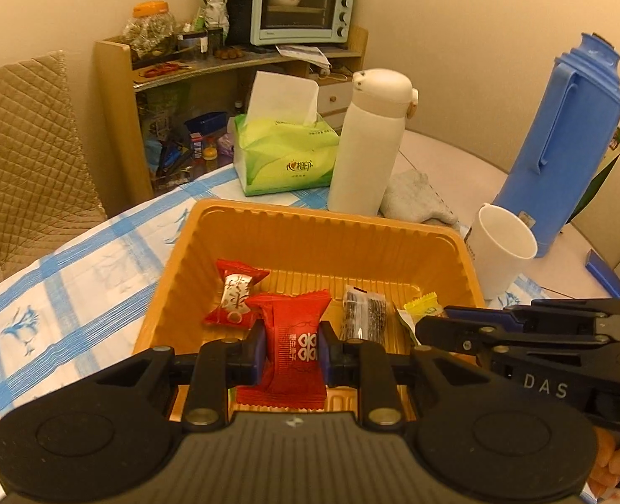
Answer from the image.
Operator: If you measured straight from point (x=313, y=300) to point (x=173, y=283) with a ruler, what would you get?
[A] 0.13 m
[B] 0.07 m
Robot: A
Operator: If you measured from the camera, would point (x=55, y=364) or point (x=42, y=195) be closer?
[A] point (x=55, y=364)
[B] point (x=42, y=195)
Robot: A
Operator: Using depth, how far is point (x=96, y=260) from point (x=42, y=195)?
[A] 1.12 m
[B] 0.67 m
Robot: B
